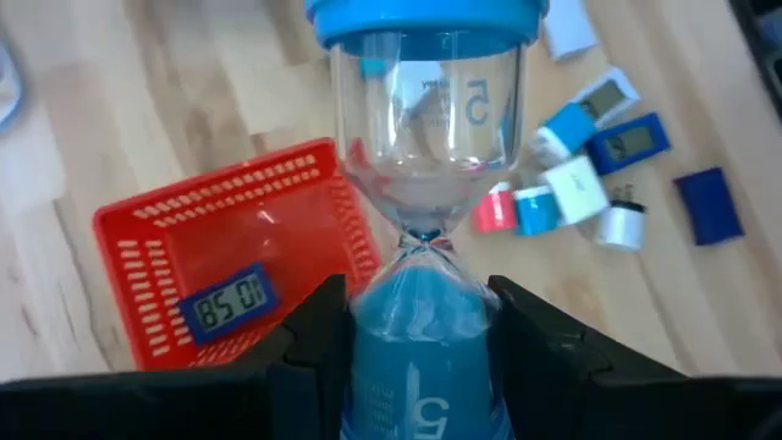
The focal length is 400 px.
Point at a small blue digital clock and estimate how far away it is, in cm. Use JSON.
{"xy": [237, 300], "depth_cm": 27.3}
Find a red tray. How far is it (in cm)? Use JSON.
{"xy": [266, 212], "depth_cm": 29.4}
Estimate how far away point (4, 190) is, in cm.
27.8
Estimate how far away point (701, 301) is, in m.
0.328
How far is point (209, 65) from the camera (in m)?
0.304
